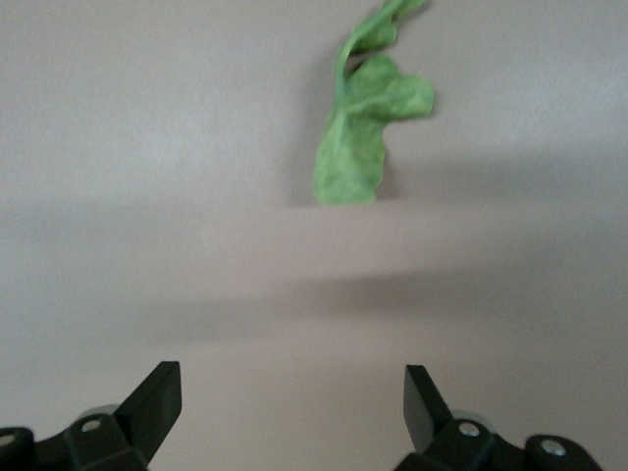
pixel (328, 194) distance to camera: 23.0 cm
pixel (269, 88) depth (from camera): 26.0 cm
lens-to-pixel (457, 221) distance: 27.1 cm
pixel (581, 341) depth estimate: 28.5 cm
